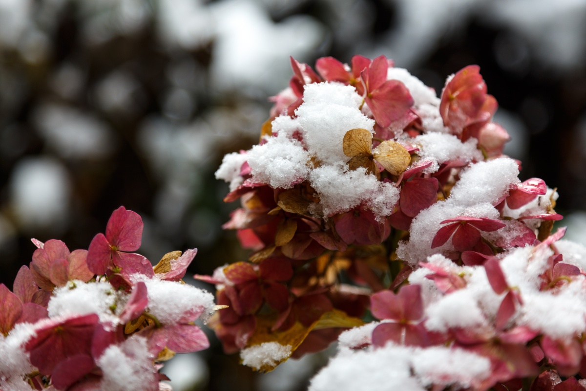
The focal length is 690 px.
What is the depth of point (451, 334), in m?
0.24
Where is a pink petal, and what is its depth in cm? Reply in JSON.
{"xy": [185, 338], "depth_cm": 25.8}
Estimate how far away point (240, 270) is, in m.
0.33
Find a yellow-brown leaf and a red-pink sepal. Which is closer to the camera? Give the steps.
Yellow-brown leaf: at (392, 156), depth ≈ 28.8 cm
Red-pink sepal: at (61, 341), depth ≈ 25.1 cm
Compare the depths: 25.1 < 28.8
Closer to the camera: red-pink sepal
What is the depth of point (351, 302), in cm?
38.2
